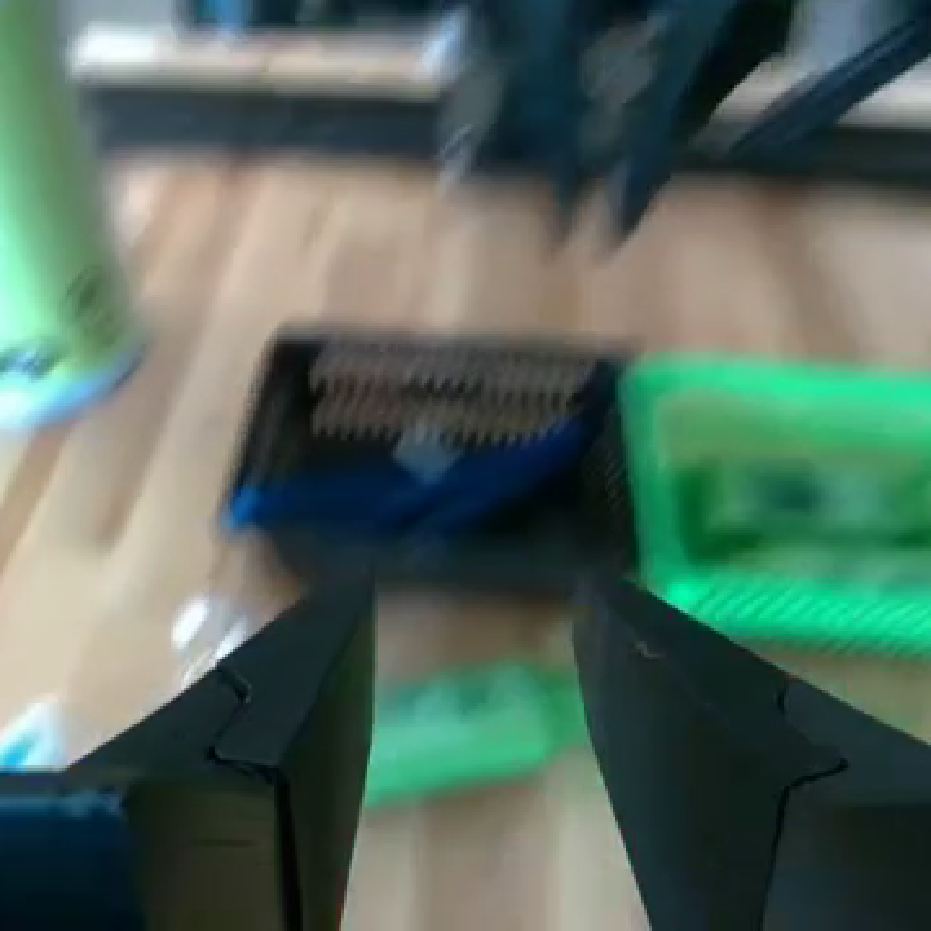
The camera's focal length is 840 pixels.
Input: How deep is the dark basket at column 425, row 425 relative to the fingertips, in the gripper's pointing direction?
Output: 27.1 centimeters
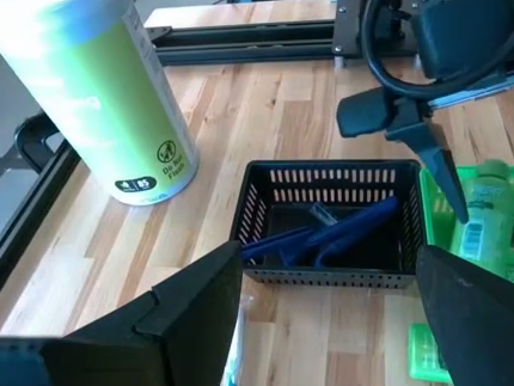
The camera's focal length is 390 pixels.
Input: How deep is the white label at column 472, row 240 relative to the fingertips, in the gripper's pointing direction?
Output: 15.7 centimeters
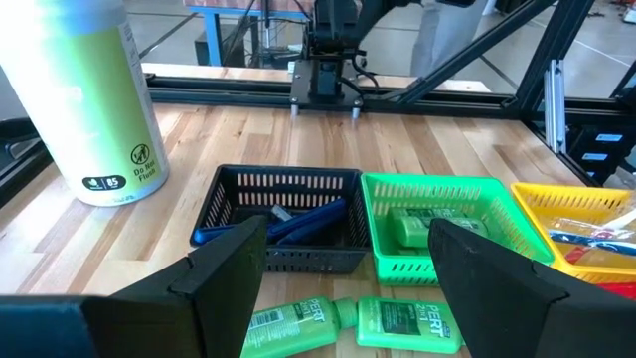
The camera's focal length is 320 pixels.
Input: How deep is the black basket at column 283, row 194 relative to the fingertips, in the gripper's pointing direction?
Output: 23.9 centimeters
